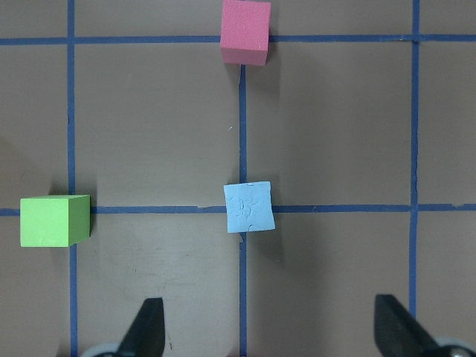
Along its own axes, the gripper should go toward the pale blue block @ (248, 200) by 4 mm to the left and 2 mm up.
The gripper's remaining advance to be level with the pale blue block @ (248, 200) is 269 mm.
